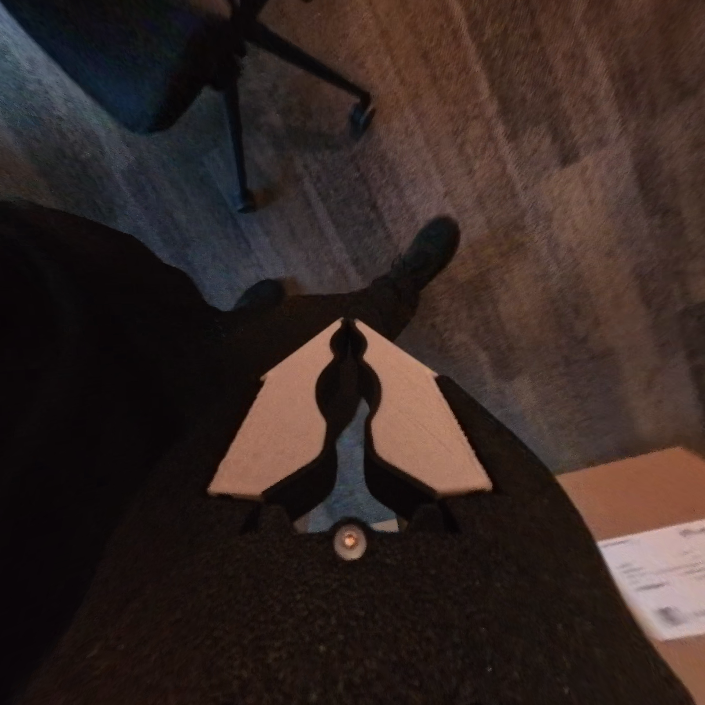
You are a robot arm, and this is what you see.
The dark trouser leg at (x=343, y=301) appears at a camera distance of thirty-nine centimetres.
The straight-line distance between the dark trouser leg at (x=343, y=301) and the spot at (x=568, y=112) is eighty-six centimetres.
Of the spot at (x=66, y=64) and the carpet at (x=534, y=191), the shallower in depth is the spot at (x=66, y=64).
In this image, the spot at (x=300, y=52) is behind the spot at (x=693, y=693) by roughly thirty centimetres.
A straight line from the carpet at (x=534, y=191) to the spot at (x=111, y=340) would be ninety-nine centimetres long.
The direct distance between the spot at (x=66, y=64) and the spot at (x=693, y=693) works out to one hundred twenty centimetres.
